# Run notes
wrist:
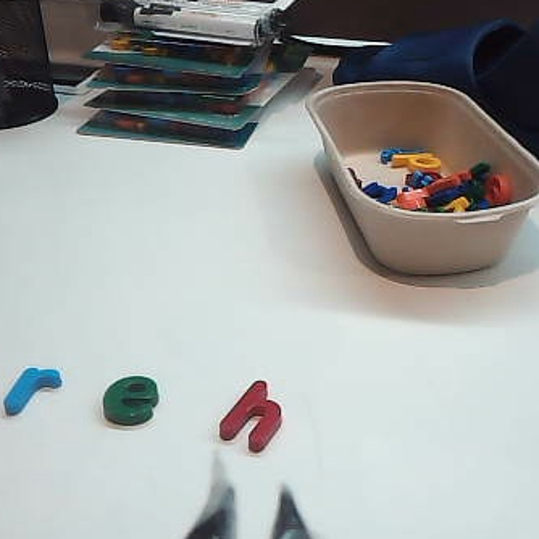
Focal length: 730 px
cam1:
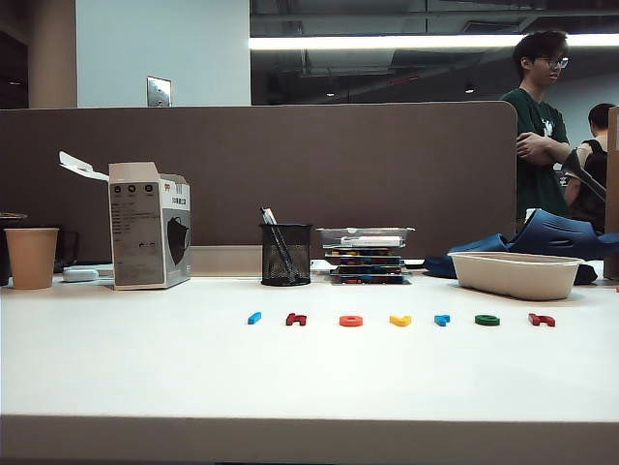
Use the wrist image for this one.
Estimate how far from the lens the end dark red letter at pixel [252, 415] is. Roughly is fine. 12 in.
